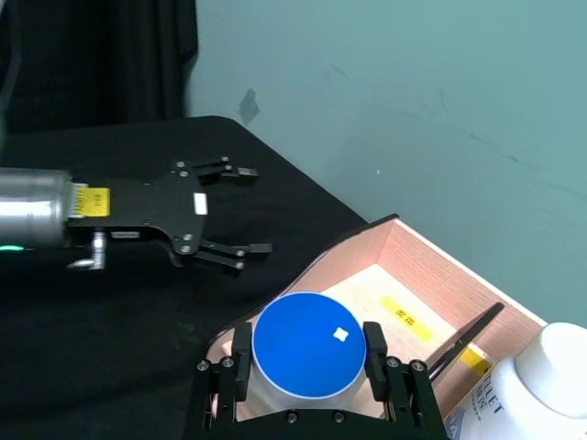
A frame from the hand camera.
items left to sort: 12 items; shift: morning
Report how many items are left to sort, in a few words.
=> 12 items
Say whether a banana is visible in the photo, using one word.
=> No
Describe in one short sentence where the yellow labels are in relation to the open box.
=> The yellow labels are inside the open box.
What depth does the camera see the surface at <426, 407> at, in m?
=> Measured from the camera, the surface at <426, 407> is 0.119m away.
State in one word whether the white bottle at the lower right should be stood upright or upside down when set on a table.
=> Upright
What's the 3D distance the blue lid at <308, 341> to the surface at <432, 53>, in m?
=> The real-world distance between the blue lid at <308, 341> and the surface at <432, 53> is approximately 0.395m.
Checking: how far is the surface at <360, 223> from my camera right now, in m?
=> In camera coordinates, the surface at <360, 223> has a depth of 0.561m.
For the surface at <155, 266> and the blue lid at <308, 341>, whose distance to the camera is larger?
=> Out of the surface at <155, 266> and the blue lid at <308, 341>, the one further from the camera is the surface at <155, 266>.
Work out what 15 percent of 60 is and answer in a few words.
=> It is 9
